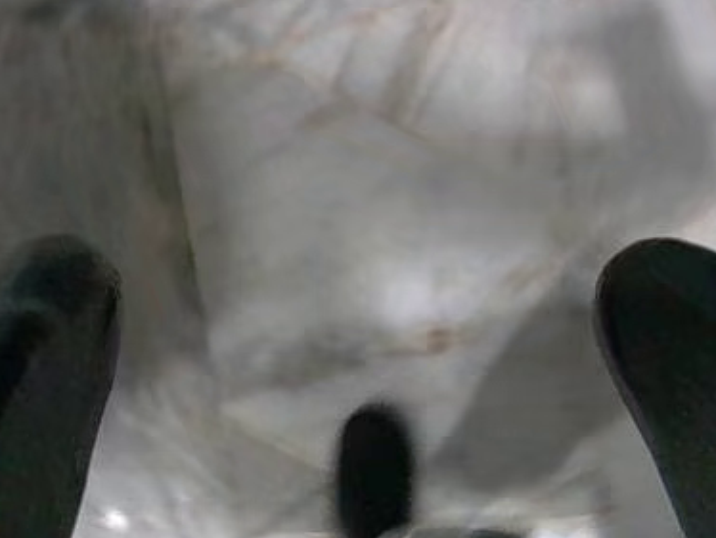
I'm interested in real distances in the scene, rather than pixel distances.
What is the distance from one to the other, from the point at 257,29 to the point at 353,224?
200 mm

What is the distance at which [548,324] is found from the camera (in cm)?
68.2

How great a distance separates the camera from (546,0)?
0.707m

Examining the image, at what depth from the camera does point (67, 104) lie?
0.687m

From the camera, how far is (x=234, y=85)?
2.267ft

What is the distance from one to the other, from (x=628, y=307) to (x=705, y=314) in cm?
1.6

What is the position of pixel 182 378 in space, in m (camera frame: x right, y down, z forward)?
(-0.150, 0.093, 0.666)

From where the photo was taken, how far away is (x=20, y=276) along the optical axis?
0.083m

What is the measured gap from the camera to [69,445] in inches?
3.09

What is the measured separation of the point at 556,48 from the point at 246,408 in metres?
0.421

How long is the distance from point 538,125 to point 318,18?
0.220 meters

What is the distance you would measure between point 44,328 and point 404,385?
0.610m

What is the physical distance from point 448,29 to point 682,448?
661 mm

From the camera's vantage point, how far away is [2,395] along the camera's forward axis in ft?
0.212

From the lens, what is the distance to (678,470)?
0.088 metres

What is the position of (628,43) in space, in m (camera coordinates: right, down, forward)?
(0.245, -0.205, 0.709)

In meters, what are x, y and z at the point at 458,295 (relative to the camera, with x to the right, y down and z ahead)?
(0.086, 0.023, 0.681)

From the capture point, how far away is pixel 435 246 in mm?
685
